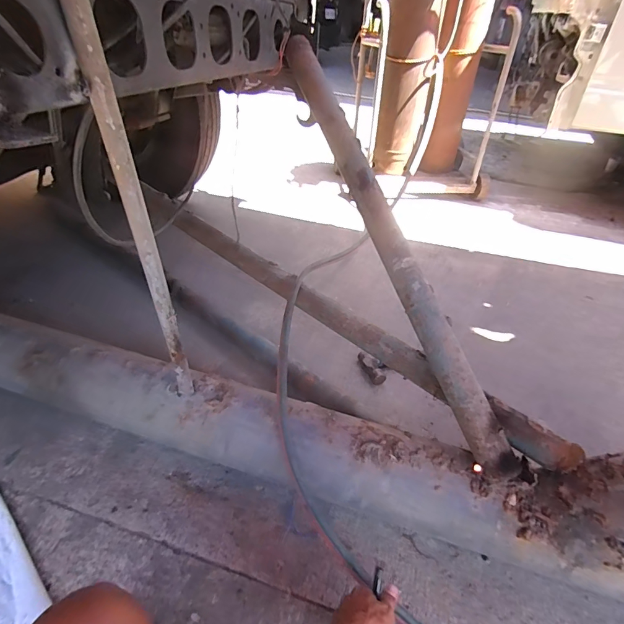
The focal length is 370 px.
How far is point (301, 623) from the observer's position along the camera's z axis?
601 mm

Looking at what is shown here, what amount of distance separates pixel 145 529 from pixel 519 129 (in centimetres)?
249.8

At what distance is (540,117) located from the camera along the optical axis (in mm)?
1971

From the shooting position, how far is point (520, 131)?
2.091 meters

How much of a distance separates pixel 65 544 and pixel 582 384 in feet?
4.148

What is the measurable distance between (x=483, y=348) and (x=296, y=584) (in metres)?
0.795

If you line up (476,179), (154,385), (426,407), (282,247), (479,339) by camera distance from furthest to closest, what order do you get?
(476,179) > (282,247) > (479,339) > (426,407) > (154,385)

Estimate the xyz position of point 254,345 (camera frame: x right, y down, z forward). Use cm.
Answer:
(-16.2, 9.4, 103.4)

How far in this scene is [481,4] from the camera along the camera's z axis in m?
1.602

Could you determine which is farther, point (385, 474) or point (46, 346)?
point (46, 346)

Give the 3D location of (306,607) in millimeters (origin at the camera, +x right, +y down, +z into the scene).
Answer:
(-10, 490, 615)

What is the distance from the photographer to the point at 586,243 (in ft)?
5.306

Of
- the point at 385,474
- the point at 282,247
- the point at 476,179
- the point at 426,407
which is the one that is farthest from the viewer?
the point at 476,179

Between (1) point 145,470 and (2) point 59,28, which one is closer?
(2) point 59,28

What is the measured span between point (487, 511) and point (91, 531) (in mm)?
708

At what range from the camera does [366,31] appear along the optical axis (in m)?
1.796

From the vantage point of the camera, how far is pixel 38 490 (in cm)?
75.3

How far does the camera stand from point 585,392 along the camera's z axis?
1.003 meters

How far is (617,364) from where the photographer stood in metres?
1.081

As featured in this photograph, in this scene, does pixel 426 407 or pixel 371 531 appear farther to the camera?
pixel 426 407

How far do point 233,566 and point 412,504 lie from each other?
33.4cm

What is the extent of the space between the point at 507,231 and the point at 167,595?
6.294 ft

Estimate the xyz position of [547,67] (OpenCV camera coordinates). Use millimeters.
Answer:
(1167, -1213, 1836)
